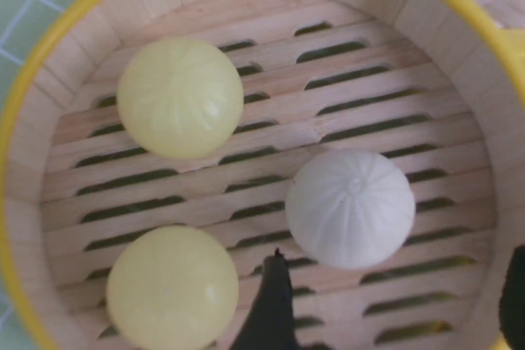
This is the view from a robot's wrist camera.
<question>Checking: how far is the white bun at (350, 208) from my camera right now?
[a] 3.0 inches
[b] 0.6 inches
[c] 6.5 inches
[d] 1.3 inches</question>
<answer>c</answer>
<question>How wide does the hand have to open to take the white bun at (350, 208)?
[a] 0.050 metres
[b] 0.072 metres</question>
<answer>a</answer>
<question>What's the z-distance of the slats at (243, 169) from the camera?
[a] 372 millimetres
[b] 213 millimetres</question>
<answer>b</answer>
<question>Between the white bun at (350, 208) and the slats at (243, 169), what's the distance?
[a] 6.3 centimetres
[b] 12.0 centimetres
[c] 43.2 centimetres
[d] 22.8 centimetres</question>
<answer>a</answer>
